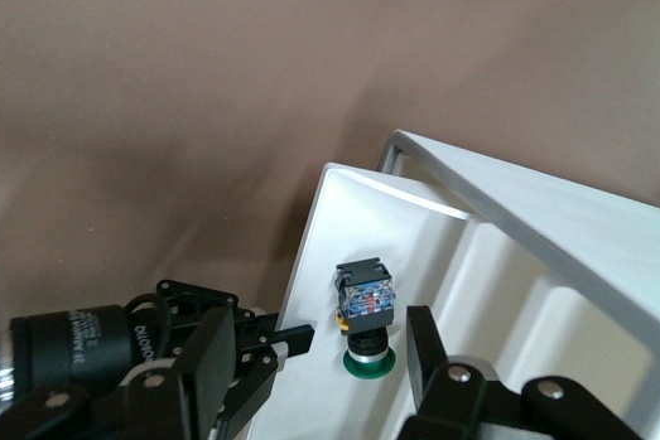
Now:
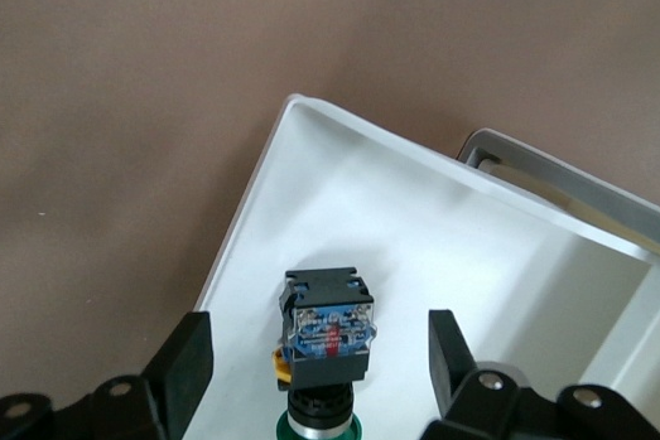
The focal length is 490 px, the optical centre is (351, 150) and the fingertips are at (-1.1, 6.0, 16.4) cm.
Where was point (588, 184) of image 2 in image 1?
[441, 166]
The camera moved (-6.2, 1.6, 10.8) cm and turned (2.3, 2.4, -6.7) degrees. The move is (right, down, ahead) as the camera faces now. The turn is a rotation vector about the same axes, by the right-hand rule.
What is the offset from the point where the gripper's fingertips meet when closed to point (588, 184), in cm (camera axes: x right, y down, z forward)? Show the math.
In image 1: (441, 166)
Lens distortion: small
Corrected for the turn = (441, 166) rotated by (-2.3, -2.4, 6.7) degrees = (417, 195)
Shift in x = 417 - 588 = -171 px
Pixels from centre = 417 - 351 = 66 px
Depth = (focal length * move right - pixels from centre * move ahead) / shift = (490 * (-6.2) - 66 * 10.8) / (-171) = (-3038 - 712.8) / (-171) = -3750.8 / (-171) = 21.9 cm
Right of the camera = (x - centre x) * depth / focal length = (588 - 351) * 21.9 / 490 = 10.6 cm
Down from the camera = (y - centre y) * depth / focal length = (184 - 150) * 21.9 / 490 = 1.5 cm
From the fingertips = (right, down, depth) - fingertips = (10.6, 1.5, 21.9) - (-1.1, 6.0, 16.4) = (11.7, -4.5, 5.5) cm
Between the fingers? no
